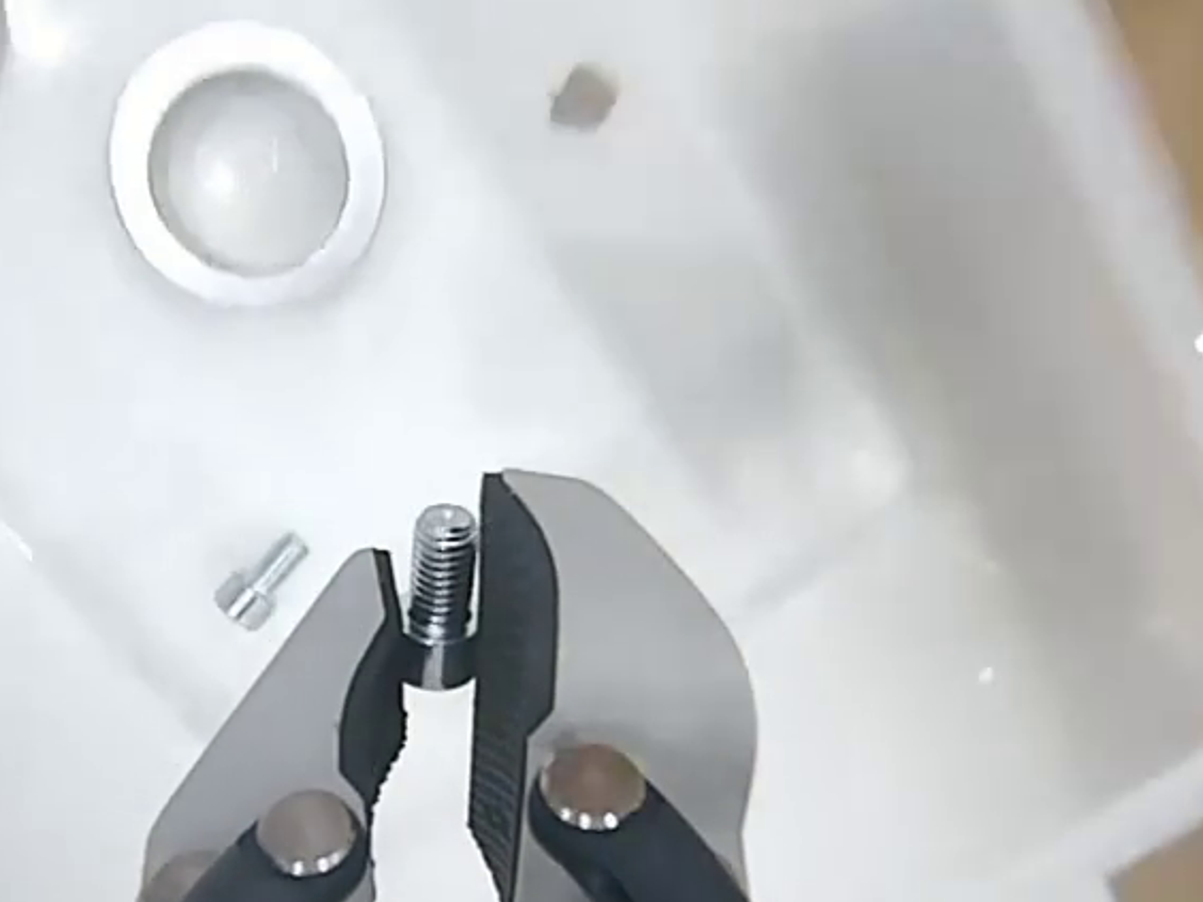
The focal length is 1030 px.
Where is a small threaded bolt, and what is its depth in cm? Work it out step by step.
Location: (436, 600)
Endpoints: (432, 687), (447, 504)
Size in the image = √((447 − 432)² + (687 − 504)²) = 184 px
Physical size ≈ 2.0 cm
Distance from the camera = focal length × physical size / size in the image = 1030 × 2.0 / 184 = 11.2 cm
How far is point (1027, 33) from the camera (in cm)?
14.8
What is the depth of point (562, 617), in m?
0.096
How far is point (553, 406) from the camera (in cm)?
23.1
